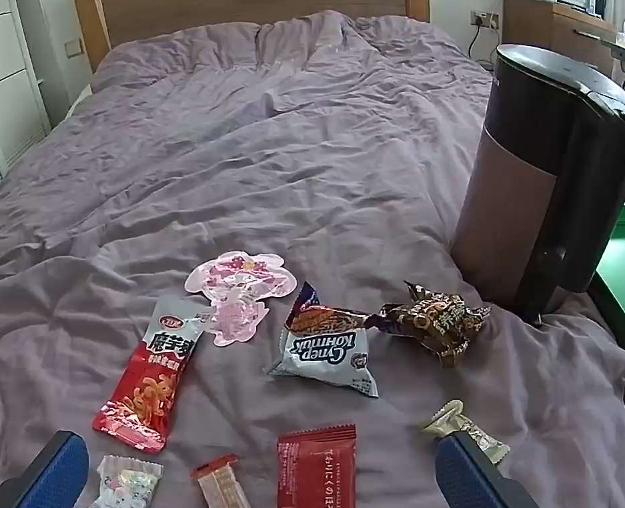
The real-world distance between the spot at pixel (94, 306) and the spot at pixel (446, 362) is approximately 33 cm.
In this image, the depth of the spot at pixel (122, 294) is roughly 37 cm.
The photo places the spot at pixel (446, 362) at a depth of 29 cm.
The estimated depth of the spot at pixel (94, 306) from the camera is 36 cm.
